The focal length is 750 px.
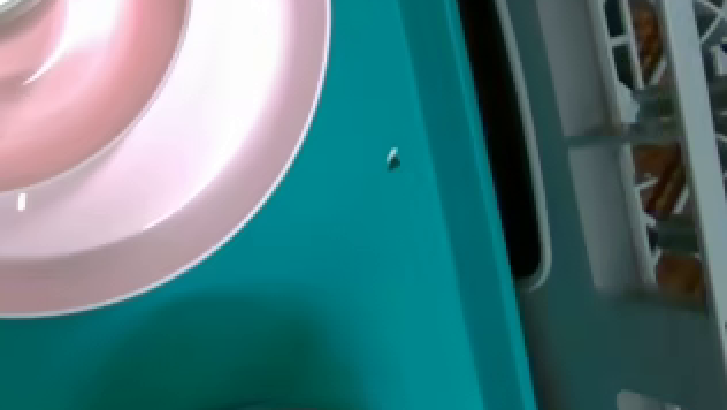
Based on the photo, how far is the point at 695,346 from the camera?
0.218m

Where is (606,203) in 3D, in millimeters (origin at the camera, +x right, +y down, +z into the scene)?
(77, 0, 243)

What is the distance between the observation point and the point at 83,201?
23.3 cm

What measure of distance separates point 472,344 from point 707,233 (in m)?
0.111

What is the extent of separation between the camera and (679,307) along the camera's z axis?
8.68 inches

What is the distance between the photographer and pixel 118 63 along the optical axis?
0.758 feet

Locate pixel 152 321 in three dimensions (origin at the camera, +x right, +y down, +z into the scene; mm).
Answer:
(-72, 39, 249)

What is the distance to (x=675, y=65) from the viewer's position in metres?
0.198

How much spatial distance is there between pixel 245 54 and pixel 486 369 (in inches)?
5.89

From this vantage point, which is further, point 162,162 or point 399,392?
point 399,392

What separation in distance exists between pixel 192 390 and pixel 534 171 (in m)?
0.140

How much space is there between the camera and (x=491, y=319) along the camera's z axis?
0.938 feet

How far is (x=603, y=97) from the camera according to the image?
0.237 m

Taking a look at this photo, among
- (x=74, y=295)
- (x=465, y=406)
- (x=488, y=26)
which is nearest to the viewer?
(x=74, y=295)

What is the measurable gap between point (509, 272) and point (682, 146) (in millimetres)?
95

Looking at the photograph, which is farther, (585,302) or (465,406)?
(465,406)

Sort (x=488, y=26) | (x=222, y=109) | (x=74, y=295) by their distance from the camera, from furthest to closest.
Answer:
(x=488, y=26) > (x=222, y=109) > (x=74, y=295)

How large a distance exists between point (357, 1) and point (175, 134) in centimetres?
8.3

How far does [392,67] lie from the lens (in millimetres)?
277

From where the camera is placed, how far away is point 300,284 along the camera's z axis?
0.267 m

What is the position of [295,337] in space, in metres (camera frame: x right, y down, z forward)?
(-0.025, 0.048, 0.267)

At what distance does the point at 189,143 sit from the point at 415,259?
0.312 feet
